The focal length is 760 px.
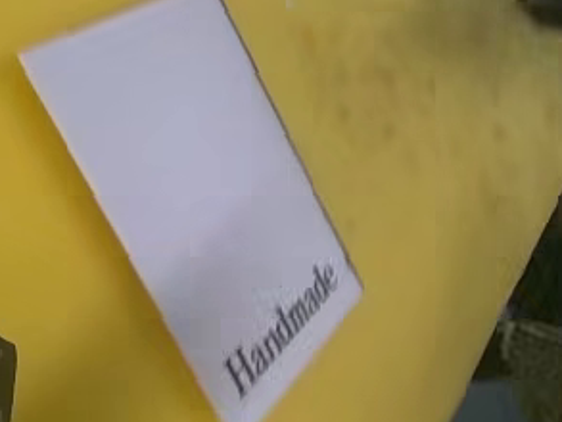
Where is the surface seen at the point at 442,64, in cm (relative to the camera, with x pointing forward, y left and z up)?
(28.2, -5.5, 5.1)

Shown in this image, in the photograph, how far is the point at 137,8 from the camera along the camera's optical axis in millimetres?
155

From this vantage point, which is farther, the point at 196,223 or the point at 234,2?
the point at 234,2

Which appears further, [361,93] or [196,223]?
[361,93]

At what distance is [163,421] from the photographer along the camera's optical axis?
5.14 inches

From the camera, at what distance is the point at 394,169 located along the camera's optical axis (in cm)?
23.2

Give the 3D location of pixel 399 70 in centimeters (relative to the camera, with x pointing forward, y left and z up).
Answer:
(25.4, -3.7, 4.5)

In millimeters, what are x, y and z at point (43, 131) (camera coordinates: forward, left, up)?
(127, 41, 14)

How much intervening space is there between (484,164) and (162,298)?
0.599 ft

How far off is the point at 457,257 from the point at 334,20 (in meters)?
0.084

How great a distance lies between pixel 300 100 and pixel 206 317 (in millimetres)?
78

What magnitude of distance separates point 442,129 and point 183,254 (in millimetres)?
149

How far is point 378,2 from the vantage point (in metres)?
0.256

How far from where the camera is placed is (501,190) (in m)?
0.292

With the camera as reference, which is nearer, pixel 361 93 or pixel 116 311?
pixel 116 311

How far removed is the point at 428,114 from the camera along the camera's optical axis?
26.2 centimetres

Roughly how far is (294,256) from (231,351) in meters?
0.034

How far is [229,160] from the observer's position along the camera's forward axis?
0.530 ft

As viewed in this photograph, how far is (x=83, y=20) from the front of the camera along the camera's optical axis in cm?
14.4

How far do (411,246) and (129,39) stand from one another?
11.3 cm

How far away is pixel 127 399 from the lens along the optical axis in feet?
0.410
